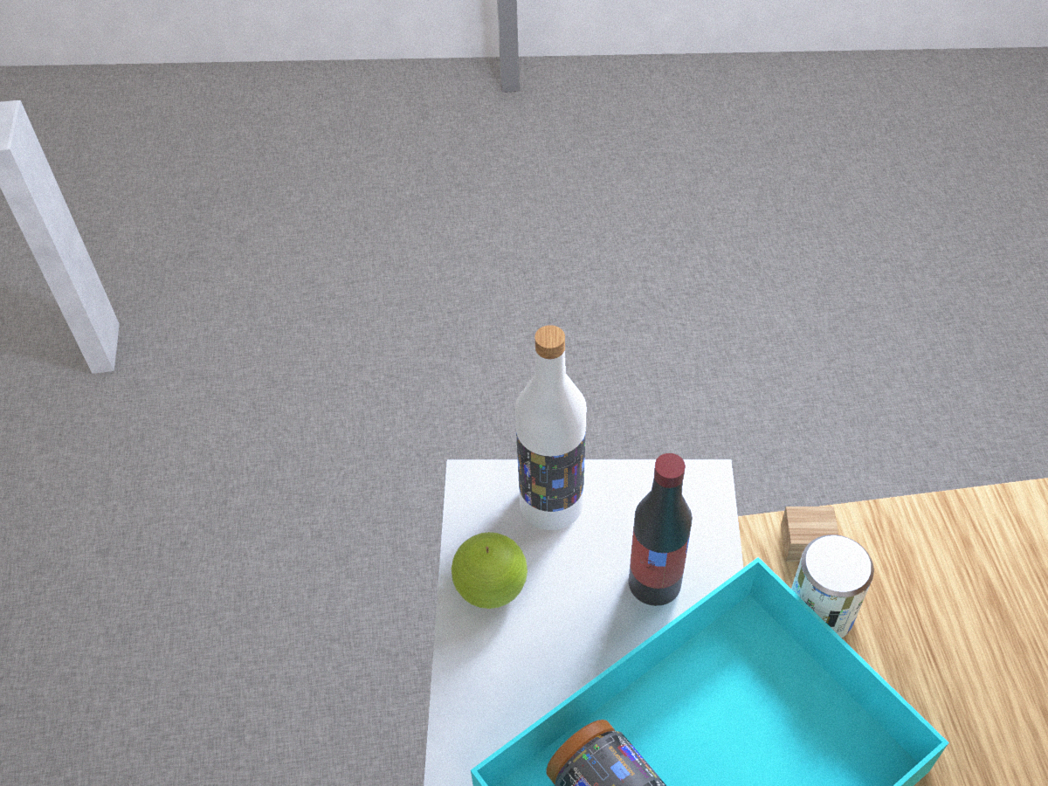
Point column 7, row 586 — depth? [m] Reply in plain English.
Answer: It's 2.33 meters away.
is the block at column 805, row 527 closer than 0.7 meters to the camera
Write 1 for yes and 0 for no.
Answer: 0
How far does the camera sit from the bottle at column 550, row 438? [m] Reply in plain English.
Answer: I'd say 1.23 meters.
